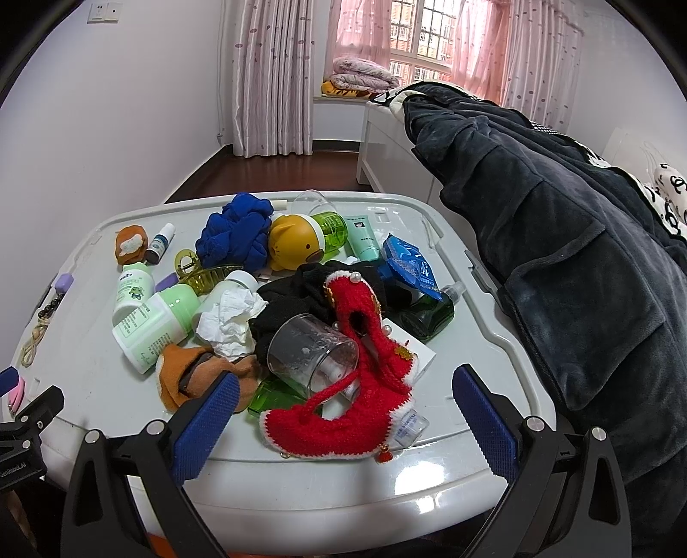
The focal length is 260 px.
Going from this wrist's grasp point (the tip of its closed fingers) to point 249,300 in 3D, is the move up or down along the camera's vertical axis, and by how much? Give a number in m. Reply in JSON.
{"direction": "up", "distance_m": 0.034}

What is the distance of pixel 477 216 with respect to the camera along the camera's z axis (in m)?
0.365

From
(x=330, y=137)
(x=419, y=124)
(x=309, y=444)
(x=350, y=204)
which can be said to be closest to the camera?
(x=309, y=444)

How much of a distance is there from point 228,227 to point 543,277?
1.092 feet

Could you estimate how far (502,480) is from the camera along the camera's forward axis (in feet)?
0.453

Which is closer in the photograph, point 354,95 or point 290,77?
point 290,77

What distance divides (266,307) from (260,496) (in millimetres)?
135

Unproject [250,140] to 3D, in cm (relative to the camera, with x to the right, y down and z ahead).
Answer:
(-69.2, -113.3, 156.8)

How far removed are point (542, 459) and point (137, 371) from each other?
27.7 centimetres

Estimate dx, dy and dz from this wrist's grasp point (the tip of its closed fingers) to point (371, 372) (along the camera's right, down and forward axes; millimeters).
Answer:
(16, 13, 40)

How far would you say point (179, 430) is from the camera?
0.064 m

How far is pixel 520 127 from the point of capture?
0.396 metres

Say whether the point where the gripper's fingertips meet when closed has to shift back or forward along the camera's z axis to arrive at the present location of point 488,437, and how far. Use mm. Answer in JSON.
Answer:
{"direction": "back", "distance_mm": 56}

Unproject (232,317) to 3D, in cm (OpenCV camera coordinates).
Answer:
(-8.2, 1.5, 17.9)

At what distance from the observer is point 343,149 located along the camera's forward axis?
6.062 feet

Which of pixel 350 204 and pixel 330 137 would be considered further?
pixel 330 137

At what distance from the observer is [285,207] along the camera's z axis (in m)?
0.371

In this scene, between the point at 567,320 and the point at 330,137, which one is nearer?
the point at 567,320

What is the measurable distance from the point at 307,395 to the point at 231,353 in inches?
2.53

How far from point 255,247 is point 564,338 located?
0.328 metres

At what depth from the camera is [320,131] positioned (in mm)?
1700

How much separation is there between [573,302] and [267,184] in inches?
59.38

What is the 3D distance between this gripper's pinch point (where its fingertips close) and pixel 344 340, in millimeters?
33

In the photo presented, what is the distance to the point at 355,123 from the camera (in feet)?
5.545

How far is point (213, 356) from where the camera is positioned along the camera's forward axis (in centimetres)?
17.3

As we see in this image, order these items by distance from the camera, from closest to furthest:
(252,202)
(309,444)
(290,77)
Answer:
(309,444)
(252,202)
(290,77)

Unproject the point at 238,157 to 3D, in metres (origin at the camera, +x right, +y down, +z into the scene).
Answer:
(-0.821, -1.072, 1.696)
